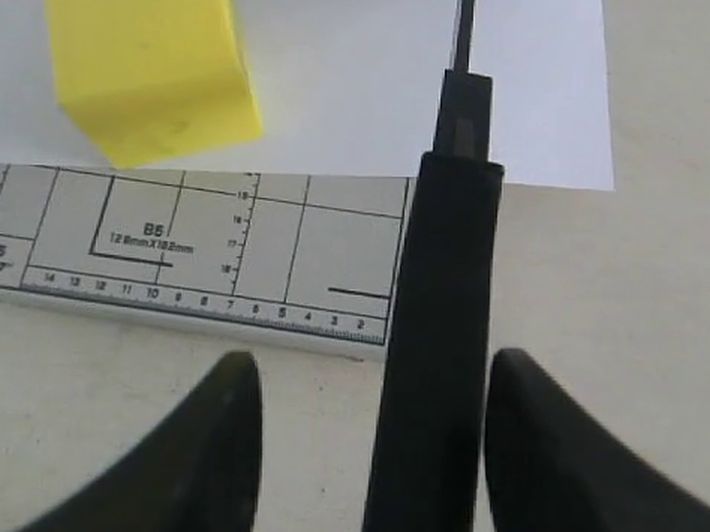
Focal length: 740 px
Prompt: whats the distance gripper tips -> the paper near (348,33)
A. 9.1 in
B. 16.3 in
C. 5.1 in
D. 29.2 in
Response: A

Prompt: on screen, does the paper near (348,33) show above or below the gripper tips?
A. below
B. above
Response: B

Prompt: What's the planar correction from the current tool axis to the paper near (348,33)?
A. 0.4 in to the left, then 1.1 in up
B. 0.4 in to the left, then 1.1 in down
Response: A

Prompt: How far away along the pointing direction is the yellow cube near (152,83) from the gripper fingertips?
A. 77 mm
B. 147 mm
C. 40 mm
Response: B

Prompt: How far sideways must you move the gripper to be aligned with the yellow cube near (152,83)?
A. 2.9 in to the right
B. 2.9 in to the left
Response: B

